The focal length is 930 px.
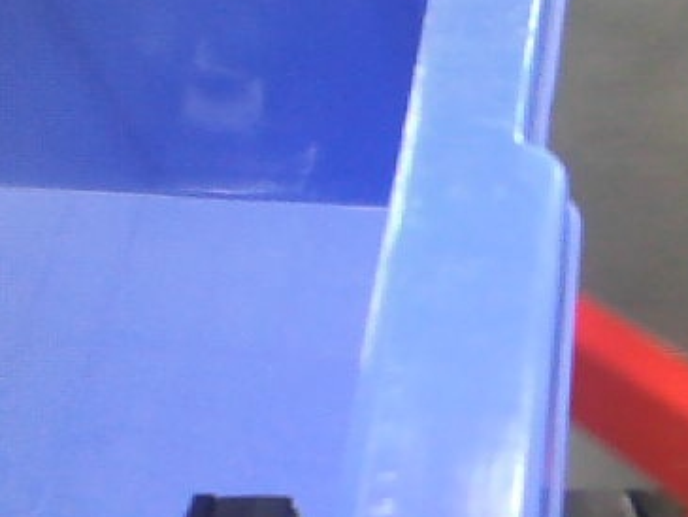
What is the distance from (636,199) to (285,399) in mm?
480

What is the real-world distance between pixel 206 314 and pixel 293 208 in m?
0.05

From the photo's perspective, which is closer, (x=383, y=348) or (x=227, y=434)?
(x=383, y=348)

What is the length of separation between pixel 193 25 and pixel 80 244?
0.332 feet

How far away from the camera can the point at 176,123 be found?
0.30 meters

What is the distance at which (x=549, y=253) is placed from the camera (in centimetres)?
11.2

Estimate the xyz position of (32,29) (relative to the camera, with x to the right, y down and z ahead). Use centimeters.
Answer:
(-8.7, -6.5, 27.4)

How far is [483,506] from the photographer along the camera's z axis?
94mm

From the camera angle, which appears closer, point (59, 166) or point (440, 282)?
point (440, 282)

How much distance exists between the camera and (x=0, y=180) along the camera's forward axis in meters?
0.34

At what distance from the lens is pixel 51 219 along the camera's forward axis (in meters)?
0.34

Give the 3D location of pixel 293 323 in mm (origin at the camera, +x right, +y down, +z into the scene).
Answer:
(-16, 21, 298)

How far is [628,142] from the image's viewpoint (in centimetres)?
72.3

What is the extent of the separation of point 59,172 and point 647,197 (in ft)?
1.57

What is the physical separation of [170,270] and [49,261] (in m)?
0.04

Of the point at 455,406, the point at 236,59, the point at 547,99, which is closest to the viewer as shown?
the point at 455,406

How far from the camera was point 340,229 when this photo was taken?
313 millimetres

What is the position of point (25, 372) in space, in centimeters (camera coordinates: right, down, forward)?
(-10.3, 3.7, 30.8)

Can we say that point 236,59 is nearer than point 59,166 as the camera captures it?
Yes

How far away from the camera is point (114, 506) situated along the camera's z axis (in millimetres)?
278

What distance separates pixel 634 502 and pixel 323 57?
0.19m

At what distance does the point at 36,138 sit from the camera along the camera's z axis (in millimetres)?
319

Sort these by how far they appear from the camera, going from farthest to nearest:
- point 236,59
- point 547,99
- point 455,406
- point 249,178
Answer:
1. point 249,178
2. point 236,59
3. point 547,99
4. point 455,406
